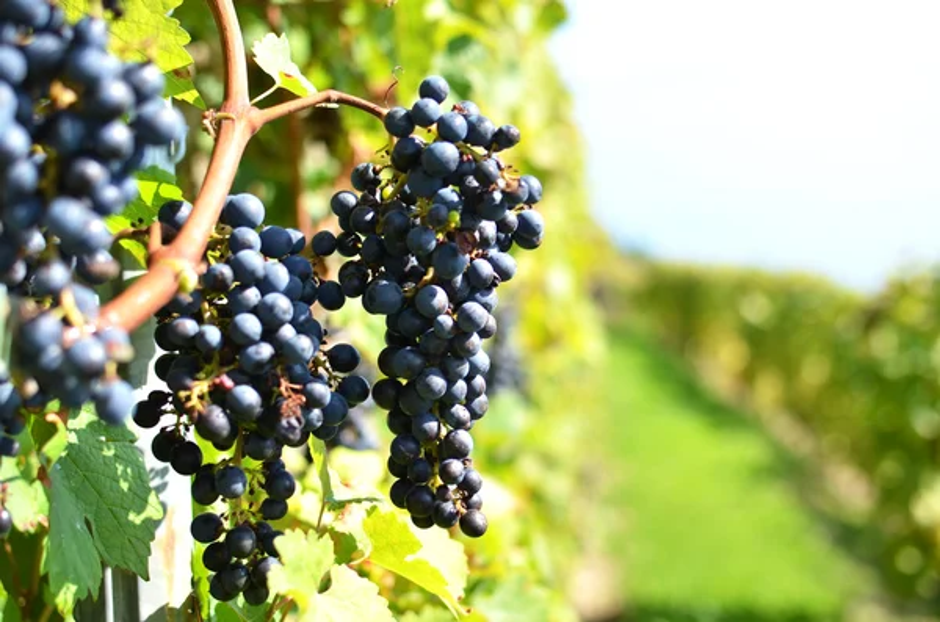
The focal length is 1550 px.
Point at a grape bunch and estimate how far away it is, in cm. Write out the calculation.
Pixel: (434, 287)
Edge pixels: (431, 525), (437, 77)
Size in pixels = √((437 − 431)² + (525 − 77)²) = 448 px
Real size ≈ 18.3 cm
Depth = focal length × real size ÷ size in pixels = 1550 × 18.3 ÷ 448 = 63.3 cm
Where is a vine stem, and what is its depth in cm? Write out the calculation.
Pixel: (314, 102)
Edge pixels: (249, 113), (386, 108)
Size in pixels = √((386 − 249)² + (113 − 108)²) = 137 px
Real size ≈ 5.5 cm
Depth = focal length × real size ÷ size in pixels = 1550 × 5.5 ÷ 137 = 62.2 cm
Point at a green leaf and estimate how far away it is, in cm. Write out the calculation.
Pixel: (97, 508)
Edge pixels: (86, 594), (108, 426)
Size in pixels = √((108 − 86)² + (594 − 426)²) = 169 px
Real size ≈ 7.1 cm
Depth = focal length × real size ÷ size in pixels = 1550 × 7.1 ÷ 169 = 65.1 cm
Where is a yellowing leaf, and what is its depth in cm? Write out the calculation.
Pixel: (419, 556)
Edge pixels: (365, 519), (462, 589)
Size in pixels = √((462 − 365)² + (589 − 519)²) = 120 px
Real size ≈ 5.6 cm
Depth = focal length × real size ÷ size in pixels = 1550 × 5.6 ÷ 120 = 72.3 cm
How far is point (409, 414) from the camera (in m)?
0.645
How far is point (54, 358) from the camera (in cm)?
51.0
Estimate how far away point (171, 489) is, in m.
0.729
